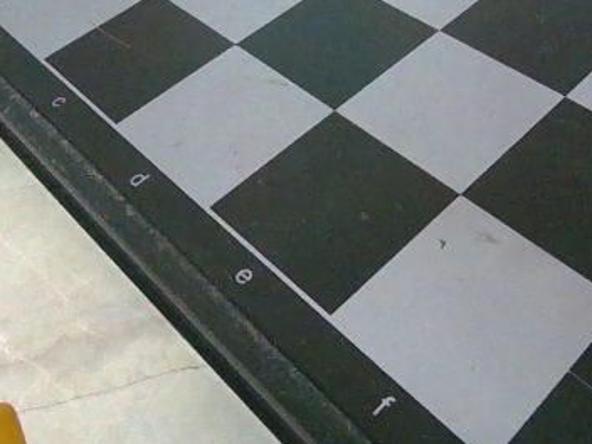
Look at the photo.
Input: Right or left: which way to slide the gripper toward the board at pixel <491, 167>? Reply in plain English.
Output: In this image, the board at pixel <491, 167> sits on the gripper's right.
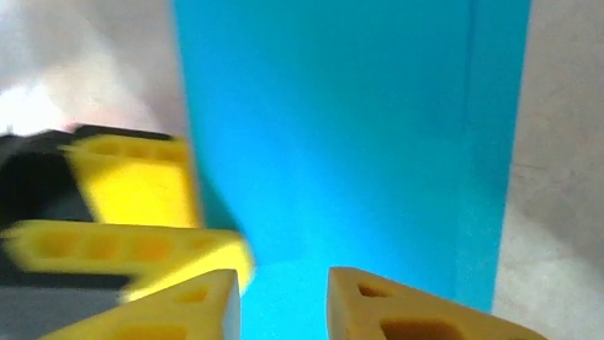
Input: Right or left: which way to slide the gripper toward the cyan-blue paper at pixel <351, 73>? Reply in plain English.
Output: In this image, the cyan-blue paper at pixel <351, 73> sits on the gripper's right.
